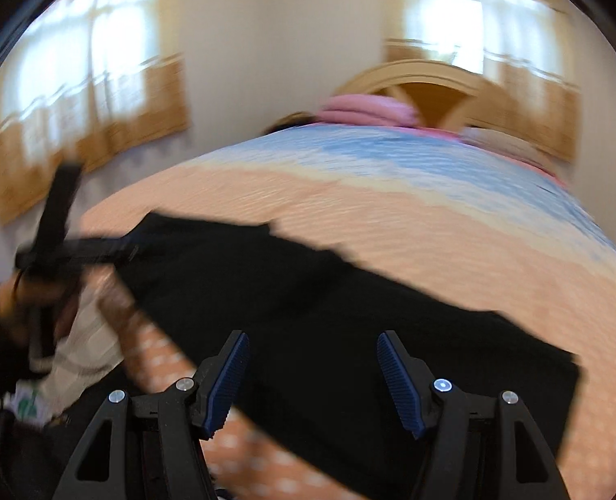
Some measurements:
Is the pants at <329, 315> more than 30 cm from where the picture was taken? no
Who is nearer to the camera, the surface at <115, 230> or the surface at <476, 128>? the surface at <115, 230>
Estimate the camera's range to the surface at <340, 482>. about 9.3 cm
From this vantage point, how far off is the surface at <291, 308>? about 19.3 cm
